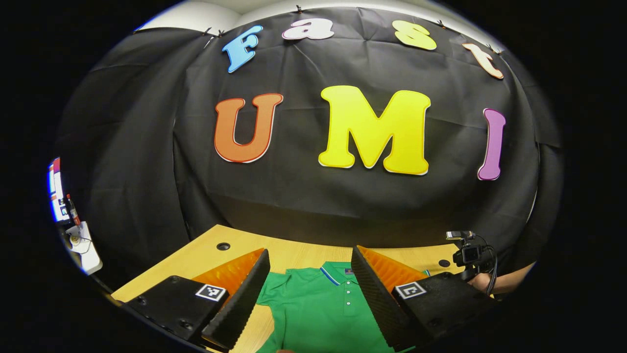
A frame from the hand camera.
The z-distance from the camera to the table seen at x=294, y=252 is 18.3 in.
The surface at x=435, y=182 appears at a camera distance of 15.3 in.
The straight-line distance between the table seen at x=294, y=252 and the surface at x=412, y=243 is 16.9 in.
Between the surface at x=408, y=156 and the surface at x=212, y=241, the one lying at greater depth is the surface at x=212, y=241.
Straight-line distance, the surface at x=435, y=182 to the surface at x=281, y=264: 22.1 in.
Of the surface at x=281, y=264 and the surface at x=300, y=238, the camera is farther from the surface at x=300, y=238.
